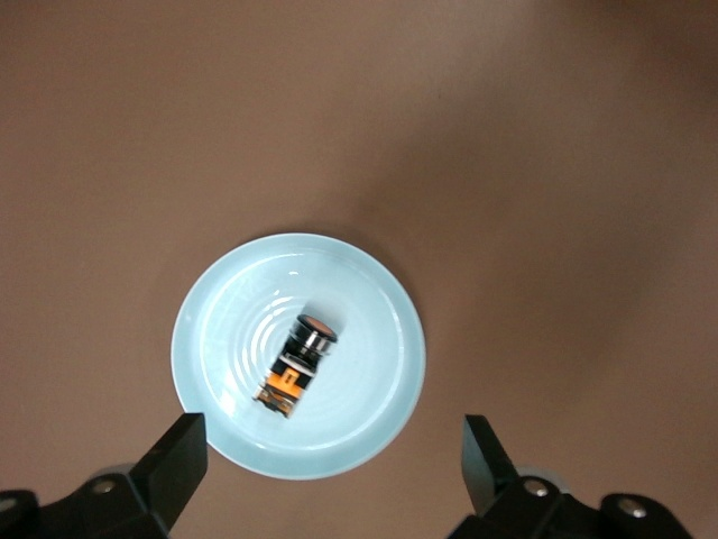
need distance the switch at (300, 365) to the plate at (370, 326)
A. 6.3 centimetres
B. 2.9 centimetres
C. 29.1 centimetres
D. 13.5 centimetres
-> A. 6.3 centimetres
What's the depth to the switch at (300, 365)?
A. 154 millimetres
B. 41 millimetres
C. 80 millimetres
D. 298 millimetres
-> D. 298 millimetres
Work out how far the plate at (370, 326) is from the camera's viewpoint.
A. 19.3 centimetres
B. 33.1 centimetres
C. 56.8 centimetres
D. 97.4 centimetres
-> B. 33.1 centimetres
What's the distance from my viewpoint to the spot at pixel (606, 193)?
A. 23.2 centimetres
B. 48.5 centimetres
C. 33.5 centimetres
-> C. 33.5 centimetres
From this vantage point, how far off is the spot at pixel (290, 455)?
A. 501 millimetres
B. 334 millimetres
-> B. 334 millimetres
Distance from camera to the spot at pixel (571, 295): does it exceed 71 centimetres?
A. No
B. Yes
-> A. No
